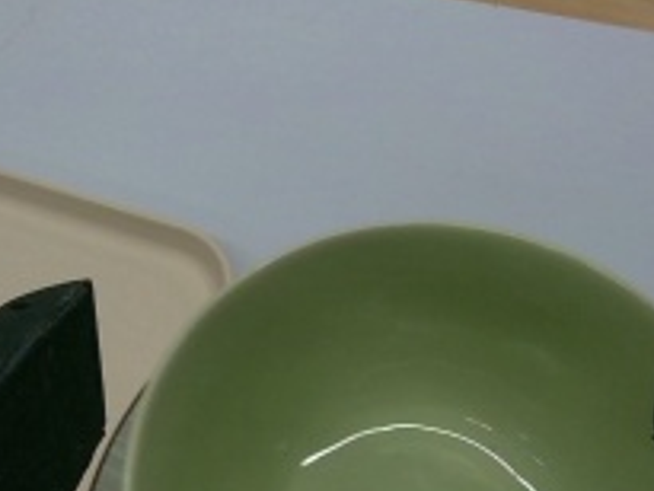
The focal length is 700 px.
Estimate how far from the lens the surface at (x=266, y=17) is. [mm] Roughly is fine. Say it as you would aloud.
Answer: three hundred eighty-seven millimetres
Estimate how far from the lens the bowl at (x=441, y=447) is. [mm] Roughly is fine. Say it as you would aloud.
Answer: one hundred eighty-five millimetres
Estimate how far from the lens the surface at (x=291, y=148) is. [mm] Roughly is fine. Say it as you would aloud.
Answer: three hundred five millimetres
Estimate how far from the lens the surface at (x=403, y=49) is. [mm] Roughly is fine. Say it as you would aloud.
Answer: three hundred sixty-one millimetres
